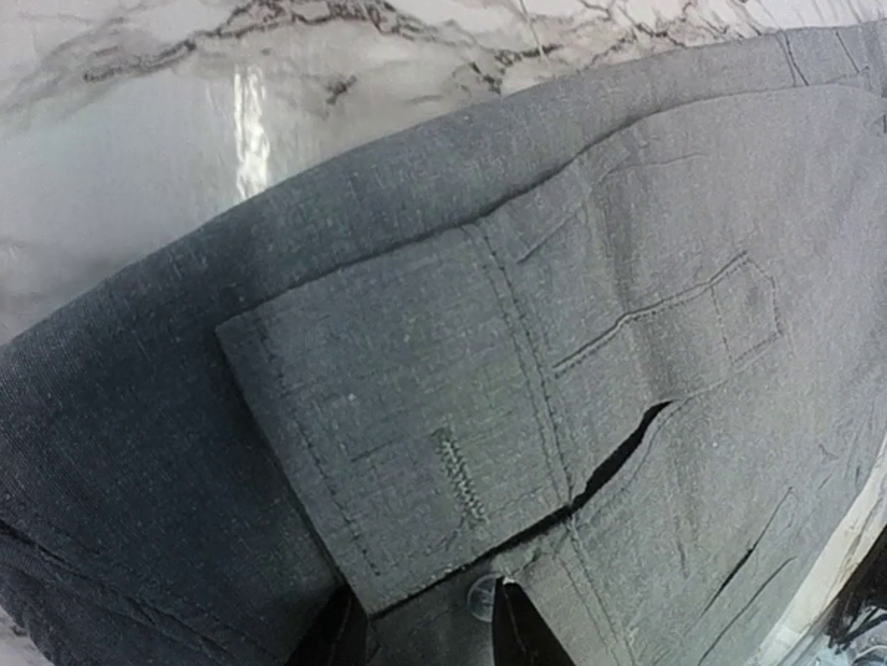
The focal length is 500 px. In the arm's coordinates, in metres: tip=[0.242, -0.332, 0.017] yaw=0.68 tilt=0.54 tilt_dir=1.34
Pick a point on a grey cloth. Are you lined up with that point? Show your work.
Grey cloth: at (388, 364)
Where the gripper would land: (419, 595)
Error right in the picture ~ -0.005 m
Error up in the picture ~ 0.050 m
Picture right, in the arm's axes = (cos(yaw), sin(yaw)) = (cos(0.68), sin(0.68)) = (0.778, 0.629)
Picture up, in the arm's axes = (-sin(yaw), cos(yaw)) = (-0.629, 0.778)
Move = error right * picture right + error up * picture up = -0.005 * (0.778, 0.629) + 0.050 * (-0.629, 0.778) = (-0.035, 0.036) m
Goal = tip + move = (0.242, -0.332) + (-0.035, 0.036) = (0.207, -0.296) m
Distance to move = sqrt((-0.035)**2 + 0.036**2) = 0.050 m
Lined up (within 0.02 m)? 0.050 >= 0.02, so no
